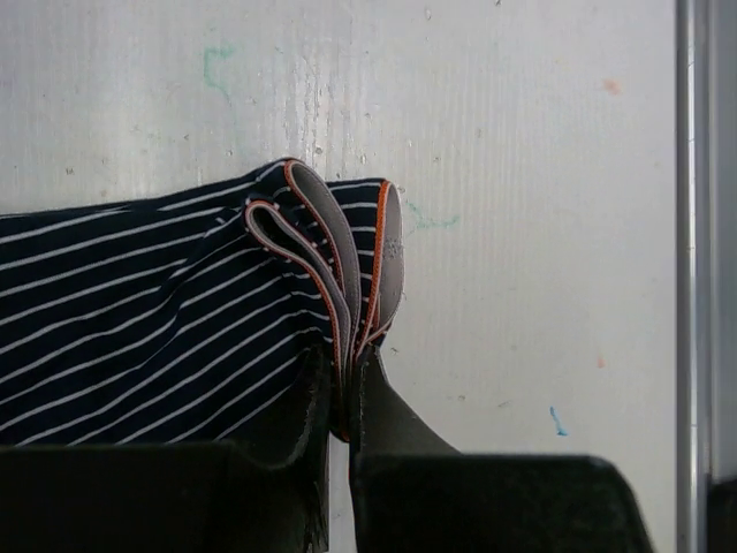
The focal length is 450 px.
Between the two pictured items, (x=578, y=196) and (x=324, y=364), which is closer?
(x=324, y=364)

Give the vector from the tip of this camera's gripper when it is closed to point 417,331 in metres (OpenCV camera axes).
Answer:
(0.024, -0.005, 0.025)

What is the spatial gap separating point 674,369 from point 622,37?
0.561ft

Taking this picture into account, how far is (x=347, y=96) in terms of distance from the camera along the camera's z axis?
0.530 feet

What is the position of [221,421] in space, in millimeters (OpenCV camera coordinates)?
(-48, 44, 138)

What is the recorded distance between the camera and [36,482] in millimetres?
32

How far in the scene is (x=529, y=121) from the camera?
0.195m

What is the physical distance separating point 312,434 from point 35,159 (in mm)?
114

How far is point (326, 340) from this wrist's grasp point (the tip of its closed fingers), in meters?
0.009

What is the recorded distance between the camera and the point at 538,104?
0.648 ft

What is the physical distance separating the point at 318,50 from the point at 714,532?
0.305 metres

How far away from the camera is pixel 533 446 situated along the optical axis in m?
0.196

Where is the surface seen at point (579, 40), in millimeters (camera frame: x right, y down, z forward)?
(95, -112, 208)

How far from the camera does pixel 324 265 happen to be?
0.143 metres

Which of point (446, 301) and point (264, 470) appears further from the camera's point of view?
point (446, 301)

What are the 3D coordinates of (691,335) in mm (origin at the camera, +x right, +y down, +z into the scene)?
(168, 30, 237)

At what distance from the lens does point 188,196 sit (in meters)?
0.137

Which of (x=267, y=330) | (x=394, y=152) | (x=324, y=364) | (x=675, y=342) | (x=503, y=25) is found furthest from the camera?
(x=675, y=342)

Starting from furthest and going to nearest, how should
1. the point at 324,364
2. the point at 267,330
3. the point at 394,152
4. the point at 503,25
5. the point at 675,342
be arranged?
the point at 675,342, the point at 503,25, the point at 394,152, the point at 267,330, the point at 324,364

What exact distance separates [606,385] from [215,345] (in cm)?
17.9

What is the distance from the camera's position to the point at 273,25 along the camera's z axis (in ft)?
0.495

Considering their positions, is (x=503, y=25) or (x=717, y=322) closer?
(x=503, y=25)

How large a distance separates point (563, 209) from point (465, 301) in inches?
2.64

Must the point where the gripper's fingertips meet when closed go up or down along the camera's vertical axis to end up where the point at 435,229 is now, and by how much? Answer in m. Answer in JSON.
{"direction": "up", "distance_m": 0.044}

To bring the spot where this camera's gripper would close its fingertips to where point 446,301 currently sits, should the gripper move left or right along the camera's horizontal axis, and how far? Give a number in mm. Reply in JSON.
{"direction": "right", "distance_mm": 36}

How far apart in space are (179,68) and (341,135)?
0.183 feet

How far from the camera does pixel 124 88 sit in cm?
13.3
